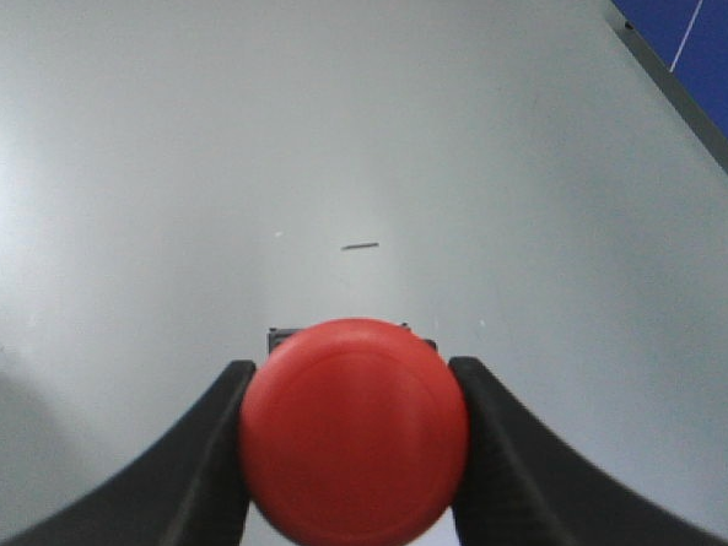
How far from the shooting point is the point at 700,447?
3.724 feet

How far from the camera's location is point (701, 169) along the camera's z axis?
1583 mm

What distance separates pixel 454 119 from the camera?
167.3cm

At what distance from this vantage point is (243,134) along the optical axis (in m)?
1.631

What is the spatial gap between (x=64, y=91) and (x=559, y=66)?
1.487 m

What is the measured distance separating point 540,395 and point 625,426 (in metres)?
0.163

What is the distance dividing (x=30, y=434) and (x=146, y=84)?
41.14 inches

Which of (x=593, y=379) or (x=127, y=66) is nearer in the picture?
(x=593, y=379)

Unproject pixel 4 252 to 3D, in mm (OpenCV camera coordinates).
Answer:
(-838, -49, 1410)

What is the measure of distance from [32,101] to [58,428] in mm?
1036

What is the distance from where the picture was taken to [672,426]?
1157 millimetres

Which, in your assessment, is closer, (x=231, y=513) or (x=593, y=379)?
(x=231, y=513)

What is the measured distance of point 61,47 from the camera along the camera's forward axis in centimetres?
188.6

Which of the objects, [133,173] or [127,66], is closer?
[133,173]

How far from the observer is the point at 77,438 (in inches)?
46.14

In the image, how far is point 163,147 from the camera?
1598mm

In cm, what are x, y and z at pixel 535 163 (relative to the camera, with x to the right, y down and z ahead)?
(44.8, -28.5, 157.8)
